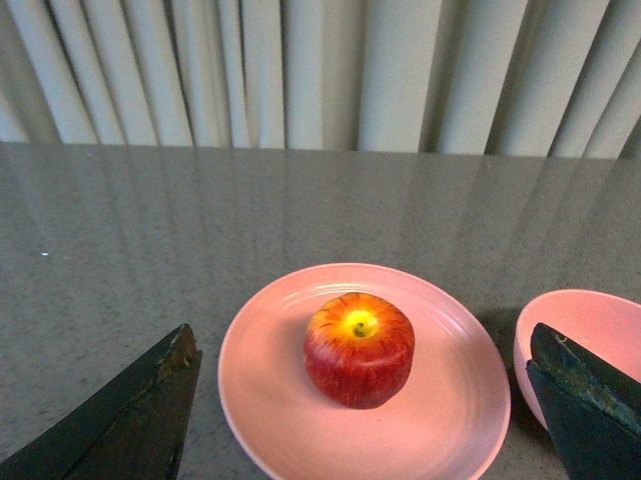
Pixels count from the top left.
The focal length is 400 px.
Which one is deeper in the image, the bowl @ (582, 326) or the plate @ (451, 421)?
the bowl

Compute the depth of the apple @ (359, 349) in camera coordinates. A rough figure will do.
23 centimeters

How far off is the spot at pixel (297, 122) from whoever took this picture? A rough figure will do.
59 centimeters

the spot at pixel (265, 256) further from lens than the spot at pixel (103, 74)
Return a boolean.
false

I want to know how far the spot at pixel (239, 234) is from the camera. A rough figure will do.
43 centimeters

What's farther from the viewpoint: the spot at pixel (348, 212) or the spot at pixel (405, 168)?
the spot at pixel (405, 168)

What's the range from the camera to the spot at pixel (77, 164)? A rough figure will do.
55 centimeters

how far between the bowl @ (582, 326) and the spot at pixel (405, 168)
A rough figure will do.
35 centimeters

